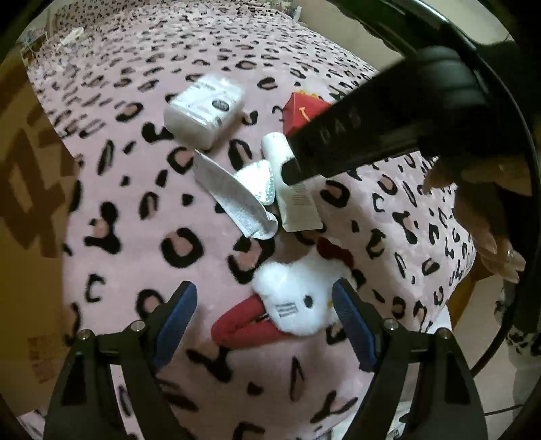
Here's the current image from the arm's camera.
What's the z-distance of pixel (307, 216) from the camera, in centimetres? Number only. 18.3
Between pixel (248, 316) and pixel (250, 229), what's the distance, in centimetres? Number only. 7.3
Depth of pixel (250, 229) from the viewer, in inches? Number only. 7.0
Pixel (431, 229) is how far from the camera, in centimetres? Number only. 24.6
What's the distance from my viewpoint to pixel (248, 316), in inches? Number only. 5.5
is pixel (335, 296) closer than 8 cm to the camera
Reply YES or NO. NO
